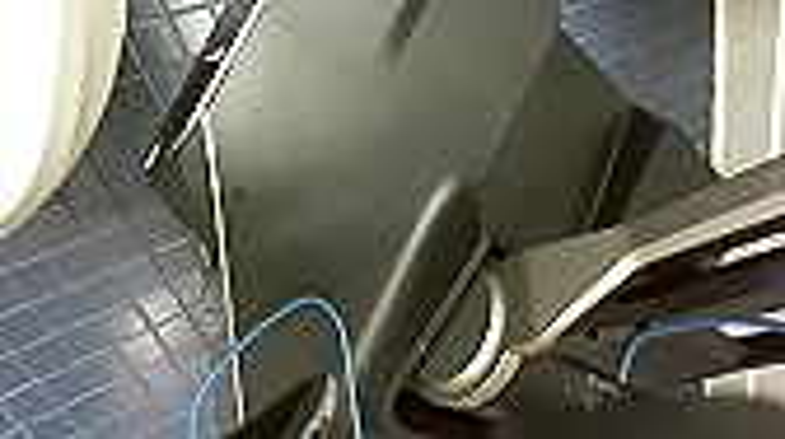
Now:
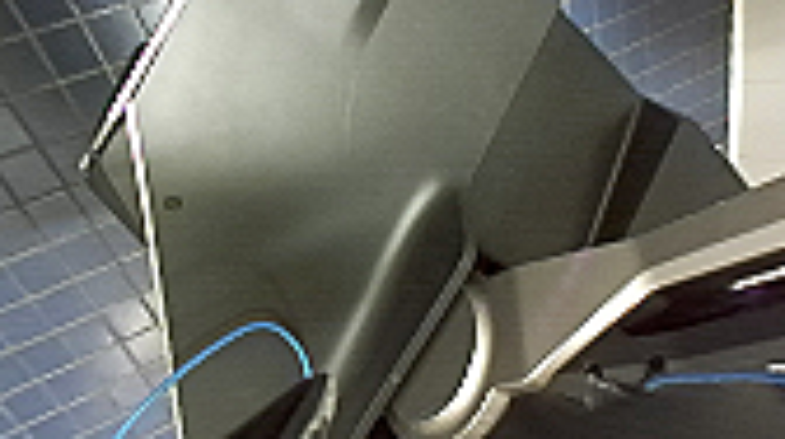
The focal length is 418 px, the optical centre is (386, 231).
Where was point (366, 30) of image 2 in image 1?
[398, 49]
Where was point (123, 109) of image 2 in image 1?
[202, 115]
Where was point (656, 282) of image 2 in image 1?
[642, 259]
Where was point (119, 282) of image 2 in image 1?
[151, 272]
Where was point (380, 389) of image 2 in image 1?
[408, 356]
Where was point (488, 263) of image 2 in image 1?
[499, 251]
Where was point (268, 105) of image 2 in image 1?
[317, 112]
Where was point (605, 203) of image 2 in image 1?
[600, 196]
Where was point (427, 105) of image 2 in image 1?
[447, 112]
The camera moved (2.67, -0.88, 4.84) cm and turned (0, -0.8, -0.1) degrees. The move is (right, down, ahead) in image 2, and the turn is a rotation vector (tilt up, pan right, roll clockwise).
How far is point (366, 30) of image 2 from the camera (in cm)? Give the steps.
Match in image 1: (398, 49)
Lens distortion: small
Without the rotation = (398, 49) rotated by (0, 0.8, 0.1) degrees = (404, 49)
Parallax in x = 404 - 366 = 38 px
Pixels from centre = 404 - 386 = 18 px
Depth = (focal length * move right - pixels from centre * move ahead) / parallax = (418 * 2.67 - 18 * 4.84) / 38 = (1116.06 - 87.12) / 38 = 1028.94 / 38 = 27.1 cm
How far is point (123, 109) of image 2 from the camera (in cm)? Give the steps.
Match in image 1: (202, 115)
Lens distortion: small
Without the rotation = (202, 115) rotated by (0, 0.8, 0.1) degrees = (209, 115)
Parallax in x = 209 - 123 = 86 px
Pixels from centre = 209 - 386 = -177 px
Depth = (focal length * move right - pixels from centre * move ahead) / parallax = (418 * 2.67 - (-177) * 4.84) / 86 = (1116.06 - (-856.68)) / 86 = 1972.74 / 86 = 22.9 cm
